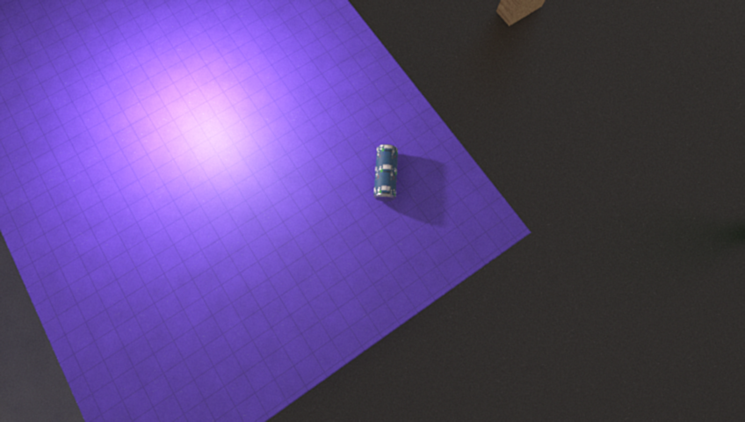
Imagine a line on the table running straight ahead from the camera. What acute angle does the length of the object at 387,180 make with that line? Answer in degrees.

3 degrees

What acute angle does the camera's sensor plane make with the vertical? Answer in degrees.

76 degrees

